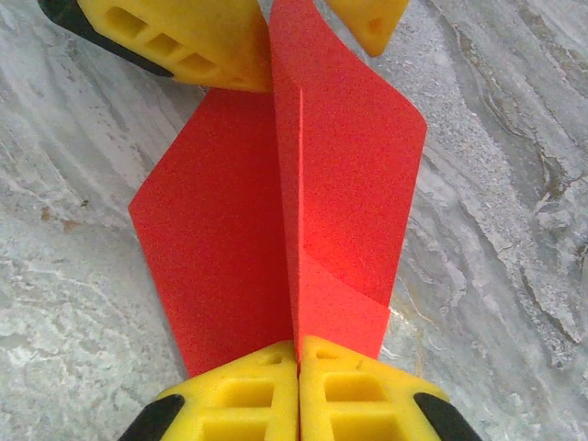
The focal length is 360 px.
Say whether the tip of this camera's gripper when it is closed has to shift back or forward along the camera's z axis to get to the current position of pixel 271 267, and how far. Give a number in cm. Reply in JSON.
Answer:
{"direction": "forward", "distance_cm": 2.8}

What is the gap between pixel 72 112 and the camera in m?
0.126

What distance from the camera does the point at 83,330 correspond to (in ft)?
0.333

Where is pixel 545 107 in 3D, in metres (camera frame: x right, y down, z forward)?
(0.161, -0.073, 0.229)

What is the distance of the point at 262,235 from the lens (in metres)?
0.125

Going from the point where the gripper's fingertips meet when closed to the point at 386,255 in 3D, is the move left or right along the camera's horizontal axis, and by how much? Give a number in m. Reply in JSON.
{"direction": "right", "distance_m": 0.035}

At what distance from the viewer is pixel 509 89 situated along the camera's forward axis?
223 mm

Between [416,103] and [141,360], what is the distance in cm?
17.2

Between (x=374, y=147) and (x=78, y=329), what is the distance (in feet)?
0.428

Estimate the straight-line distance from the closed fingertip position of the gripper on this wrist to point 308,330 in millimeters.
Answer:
26

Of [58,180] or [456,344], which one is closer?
[58,180]

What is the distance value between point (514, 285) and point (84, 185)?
0.179 m

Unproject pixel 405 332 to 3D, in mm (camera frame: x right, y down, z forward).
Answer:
(41, 42, 134)

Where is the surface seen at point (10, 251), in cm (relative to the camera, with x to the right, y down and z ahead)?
(-8.3, 0.9, 10.3)

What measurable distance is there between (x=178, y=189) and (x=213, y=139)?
25mm

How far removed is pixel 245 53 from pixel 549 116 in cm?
21.0

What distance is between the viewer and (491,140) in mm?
197

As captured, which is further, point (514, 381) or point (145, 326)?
point (514, 381)

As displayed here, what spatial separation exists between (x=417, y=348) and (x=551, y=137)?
6.74 inches

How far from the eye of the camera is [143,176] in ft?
0.410

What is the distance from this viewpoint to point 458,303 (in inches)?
5.78

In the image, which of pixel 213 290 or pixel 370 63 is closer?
pixel 213 290

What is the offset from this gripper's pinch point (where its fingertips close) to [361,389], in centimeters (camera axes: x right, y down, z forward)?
(1.2, -0.2, -2.1)

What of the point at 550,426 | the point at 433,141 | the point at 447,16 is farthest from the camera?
the point at 447,16

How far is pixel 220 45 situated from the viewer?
0.350 ft

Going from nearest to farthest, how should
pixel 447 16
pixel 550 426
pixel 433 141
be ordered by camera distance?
pixel 550 426 → pixel 433 141 → pixel 447 16

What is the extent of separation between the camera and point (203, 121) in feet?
0.457
